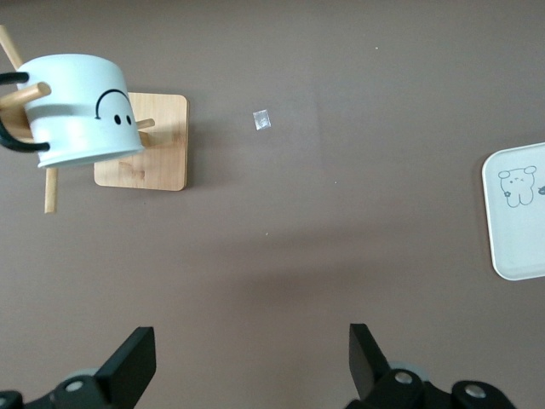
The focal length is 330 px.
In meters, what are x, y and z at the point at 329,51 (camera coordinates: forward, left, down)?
(0.531, -0.088, -0.253)

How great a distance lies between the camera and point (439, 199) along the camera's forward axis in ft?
1.79

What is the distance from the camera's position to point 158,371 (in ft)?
2.01

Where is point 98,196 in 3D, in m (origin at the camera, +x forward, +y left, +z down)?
(0.585, 0.315, -0.021)

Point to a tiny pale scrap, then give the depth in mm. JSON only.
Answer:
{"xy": [262, 119], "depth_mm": 551}

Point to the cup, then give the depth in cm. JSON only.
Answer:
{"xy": [81, 112], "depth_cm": 28.3}

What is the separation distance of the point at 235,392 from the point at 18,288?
451 mm

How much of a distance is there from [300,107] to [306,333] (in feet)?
1.29

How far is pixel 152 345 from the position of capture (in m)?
0.15

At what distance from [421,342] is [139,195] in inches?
22.09

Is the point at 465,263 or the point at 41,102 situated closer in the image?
the point at 41,102

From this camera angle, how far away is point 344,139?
1.790ft

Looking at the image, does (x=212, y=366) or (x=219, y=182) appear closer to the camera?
(x=219, y=182)

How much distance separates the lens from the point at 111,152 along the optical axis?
30.0 centimetres

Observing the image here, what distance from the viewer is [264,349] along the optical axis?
59.6 cm

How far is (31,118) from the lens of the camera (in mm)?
285

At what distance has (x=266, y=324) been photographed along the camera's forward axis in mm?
590

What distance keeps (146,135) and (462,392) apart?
1.837 ft
